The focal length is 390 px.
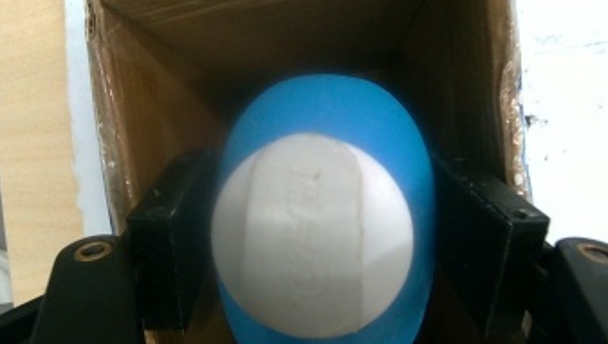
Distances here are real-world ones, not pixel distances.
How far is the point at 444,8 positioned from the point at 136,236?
0.337 ft

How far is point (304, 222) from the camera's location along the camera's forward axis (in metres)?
0.070

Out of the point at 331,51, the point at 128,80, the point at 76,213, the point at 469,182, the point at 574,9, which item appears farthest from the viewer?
the point at 76,213

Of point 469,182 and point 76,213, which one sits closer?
point 469,182

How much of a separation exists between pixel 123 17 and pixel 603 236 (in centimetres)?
27.4

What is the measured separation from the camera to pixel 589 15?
23.9 cm

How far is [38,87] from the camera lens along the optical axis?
0.285 metres

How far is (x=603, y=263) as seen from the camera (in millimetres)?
69

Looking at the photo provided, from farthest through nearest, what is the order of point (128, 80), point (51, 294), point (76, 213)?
1. point (76, 213)
2. point (128, 80)
3. point (51, 294)

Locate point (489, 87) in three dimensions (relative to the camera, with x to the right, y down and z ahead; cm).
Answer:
(4.4, -2.0, 9.5)

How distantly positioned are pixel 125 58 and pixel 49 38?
0.243 m

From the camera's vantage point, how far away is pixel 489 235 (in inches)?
3.03

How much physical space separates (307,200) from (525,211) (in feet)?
0.132

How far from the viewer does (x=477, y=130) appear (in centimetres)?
8.6

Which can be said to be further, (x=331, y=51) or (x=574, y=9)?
(x=574, y=9)

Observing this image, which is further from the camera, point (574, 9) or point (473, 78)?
point (574, 9)

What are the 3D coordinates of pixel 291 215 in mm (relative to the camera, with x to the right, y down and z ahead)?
(-2, 8, 70)

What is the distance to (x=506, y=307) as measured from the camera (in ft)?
0.259

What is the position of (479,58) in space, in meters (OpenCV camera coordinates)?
(0.043, -0.028, 0.098)

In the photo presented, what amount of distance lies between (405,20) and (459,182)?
83 millimetres

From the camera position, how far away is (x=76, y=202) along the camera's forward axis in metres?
0.284

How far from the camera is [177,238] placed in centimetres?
7.5
